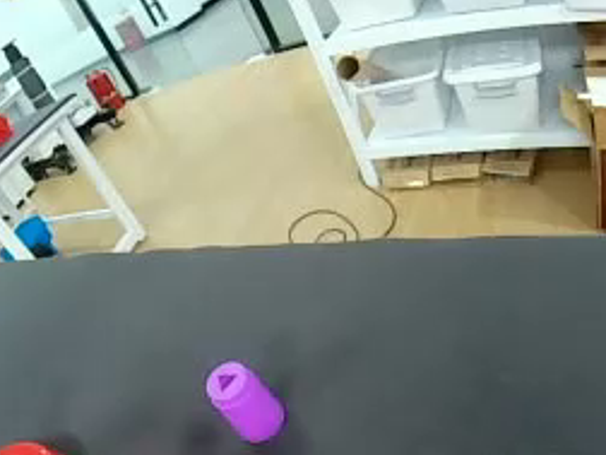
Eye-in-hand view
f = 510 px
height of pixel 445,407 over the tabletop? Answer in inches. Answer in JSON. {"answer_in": 0.0}
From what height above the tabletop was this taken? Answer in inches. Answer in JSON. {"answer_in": 11.1}
